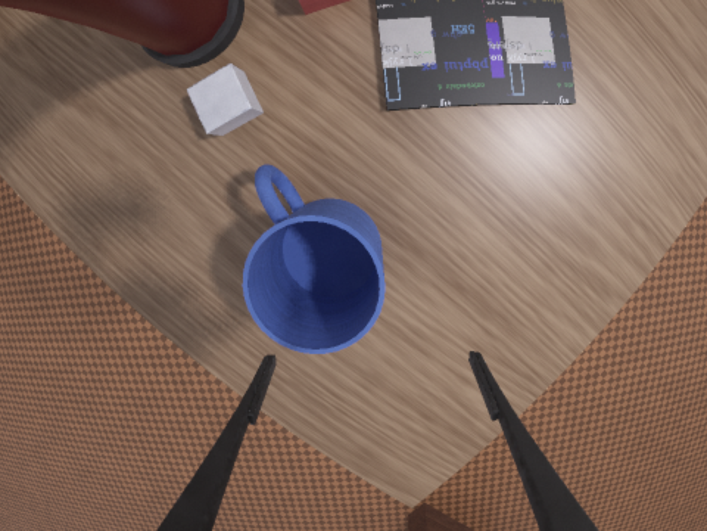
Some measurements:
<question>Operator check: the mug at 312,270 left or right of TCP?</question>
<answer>left</answer>
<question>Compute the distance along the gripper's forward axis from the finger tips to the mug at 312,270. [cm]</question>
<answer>19 centimetres</answer>
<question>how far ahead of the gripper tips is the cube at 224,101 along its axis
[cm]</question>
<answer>17 centimetres</answer>
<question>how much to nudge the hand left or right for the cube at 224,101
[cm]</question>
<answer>left by 10 centimetres</answer>
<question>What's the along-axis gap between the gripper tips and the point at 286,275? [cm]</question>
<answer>18 centimetres</answer>
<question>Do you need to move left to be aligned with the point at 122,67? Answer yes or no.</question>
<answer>yes</answer>
